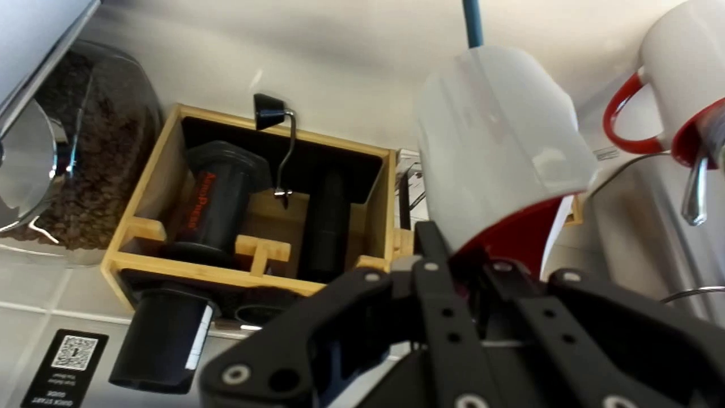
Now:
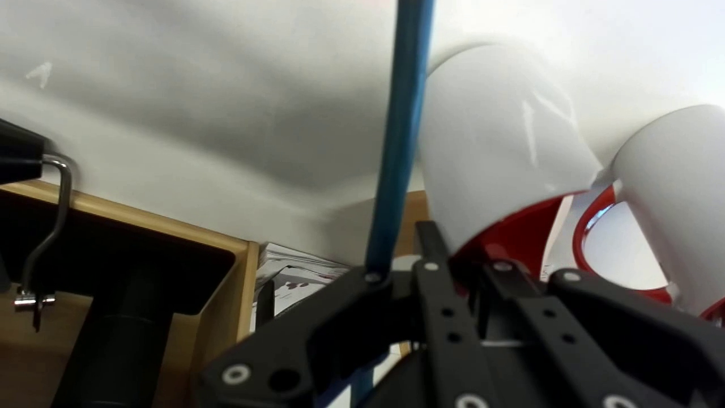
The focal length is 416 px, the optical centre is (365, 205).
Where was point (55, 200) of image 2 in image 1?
[289, 135]
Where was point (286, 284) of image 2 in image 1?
[415, 174]
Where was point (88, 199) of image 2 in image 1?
[304, 133]
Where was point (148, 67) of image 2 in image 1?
[327, 55]
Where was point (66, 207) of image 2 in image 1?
[294, 138]
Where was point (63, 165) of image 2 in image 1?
[291, 114]
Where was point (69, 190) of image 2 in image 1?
[295, 129]
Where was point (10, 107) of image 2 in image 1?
[268, 88]
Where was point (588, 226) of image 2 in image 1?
[618, 108]
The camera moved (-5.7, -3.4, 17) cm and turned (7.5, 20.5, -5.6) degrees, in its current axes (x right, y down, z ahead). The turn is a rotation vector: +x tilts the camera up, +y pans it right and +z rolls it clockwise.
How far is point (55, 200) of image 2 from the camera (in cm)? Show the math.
Match in image 1: (289, 135)
Lens distortion: small
Corrected for the turn = (289, 135) rotated by (-7.5, -20.5, 5.6) degrees = (125, 169)
Disparity in x = 125 - 55 = 70 px
Pixels from centre = 125 - 365 = -240 px
Depth = (focal length · move right - pixels from centre · move ahead) / disparity = (416 · (-5.7) - (-240) · 17) / 70 = (-2371.2 - (-4080)) / 70 = 1708.8 / 70 = 24.4 cm
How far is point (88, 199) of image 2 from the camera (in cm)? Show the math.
Match in image 1: (304, 133)
Lens distortion: small
Corrected for the turn = (304, 133) rotated by (-7.5, -20.5, 5.6) degrees = (144, 169)
Disparity in x = 144 - 88 = 56 px
Pixels from centre = 144 - 365 = -221 px
Depth = (focal length · move right - pixels from centre · move ahead) / disparity = (416 · (-5.7) - (-221) · 17) / 56 = (-2371.2 - (-3757)) / 56 = 1385.8 / 56 = 24.7 cm
